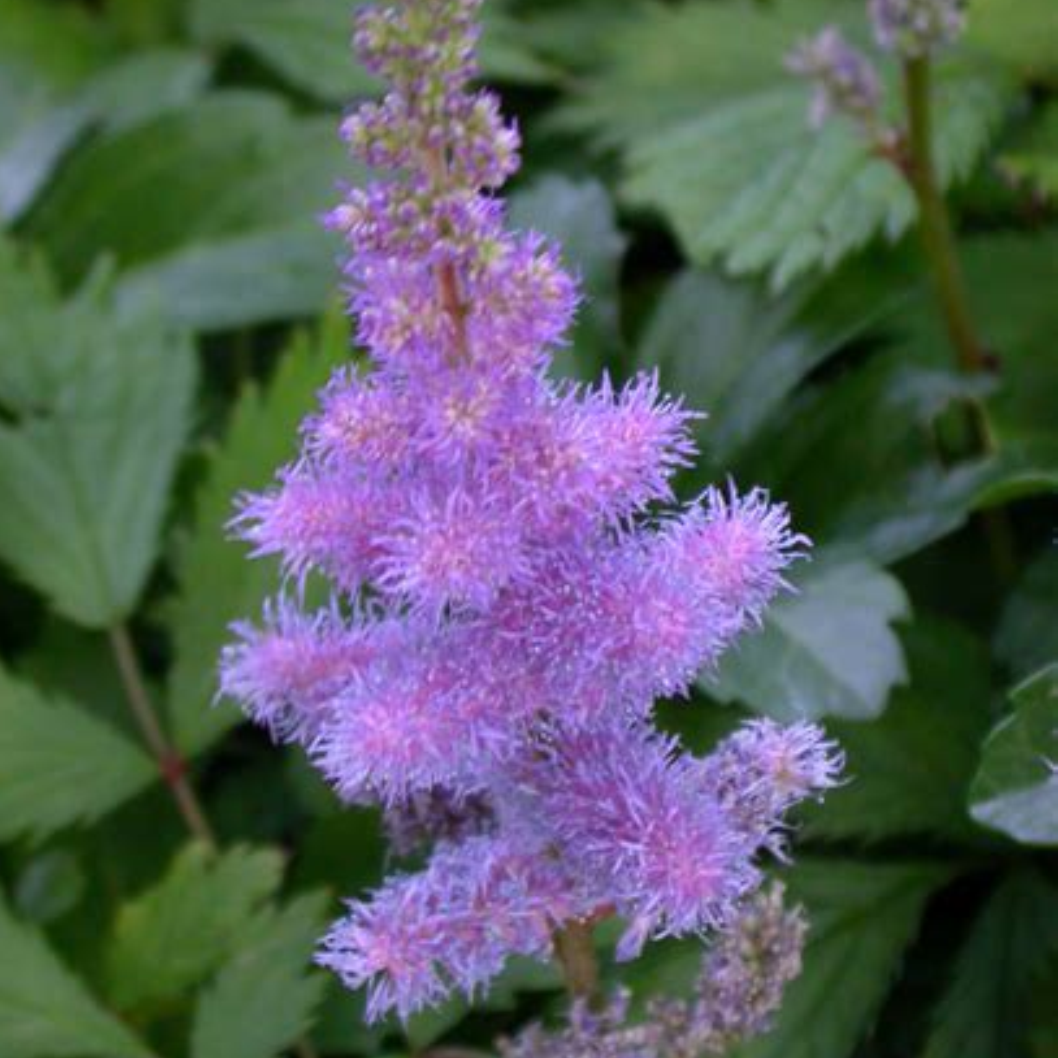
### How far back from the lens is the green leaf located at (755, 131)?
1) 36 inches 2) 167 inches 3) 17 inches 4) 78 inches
3

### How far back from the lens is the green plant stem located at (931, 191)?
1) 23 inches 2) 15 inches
2

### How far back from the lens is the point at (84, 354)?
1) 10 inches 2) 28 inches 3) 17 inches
3

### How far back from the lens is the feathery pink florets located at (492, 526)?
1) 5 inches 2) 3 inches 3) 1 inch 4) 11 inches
4

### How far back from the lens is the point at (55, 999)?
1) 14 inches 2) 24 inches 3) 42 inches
1

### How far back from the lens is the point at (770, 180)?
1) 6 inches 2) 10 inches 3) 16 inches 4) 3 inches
3

